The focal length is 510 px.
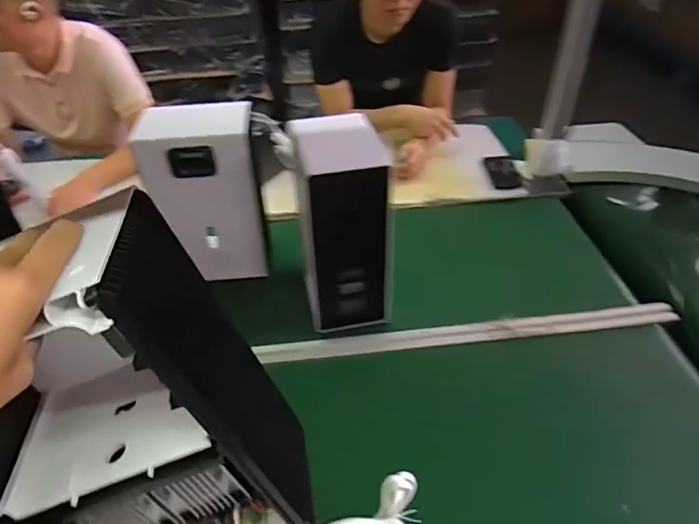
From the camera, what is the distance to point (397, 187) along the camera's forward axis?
4.527 feet

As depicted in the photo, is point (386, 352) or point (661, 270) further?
point (661, 270)

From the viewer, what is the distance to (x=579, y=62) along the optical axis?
1.094m

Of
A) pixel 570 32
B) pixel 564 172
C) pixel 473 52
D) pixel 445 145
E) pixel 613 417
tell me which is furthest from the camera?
pixel 473 52

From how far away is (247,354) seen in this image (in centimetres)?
50.2

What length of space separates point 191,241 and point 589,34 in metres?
0.930

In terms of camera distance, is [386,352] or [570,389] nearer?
[570,389]

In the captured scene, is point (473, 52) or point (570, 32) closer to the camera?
point (570, 32)

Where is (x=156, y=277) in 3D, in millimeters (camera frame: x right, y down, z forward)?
(-133, 11, 347)

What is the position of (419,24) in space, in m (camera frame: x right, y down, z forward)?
(0.195, -0.662, 1.420)

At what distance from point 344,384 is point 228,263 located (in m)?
0.351

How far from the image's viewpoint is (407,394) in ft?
3.318

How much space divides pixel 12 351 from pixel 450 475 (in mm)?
845

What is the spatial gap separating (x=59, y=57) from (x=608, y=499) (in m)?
1.661

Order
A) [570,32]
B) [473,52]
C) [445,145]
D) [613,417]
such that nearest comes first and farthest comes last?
[613,417] < [570,32] < [445,145] < [473,52]

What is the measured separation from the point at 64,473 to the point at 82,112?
142.3cm

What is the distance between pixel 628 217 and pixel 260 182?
935 millimetres

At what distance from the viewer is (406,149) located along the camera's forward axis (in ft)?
4.526

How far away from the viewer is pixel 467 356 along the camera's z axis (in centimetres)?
98.9

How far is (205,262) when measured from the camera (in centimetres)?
109.2

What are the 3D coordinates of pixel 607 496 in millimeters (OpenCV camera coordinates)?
(408, 371, 819)

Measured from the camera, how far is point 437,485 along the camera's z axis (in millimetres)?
947

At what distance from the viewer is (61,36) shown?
139.8 cm
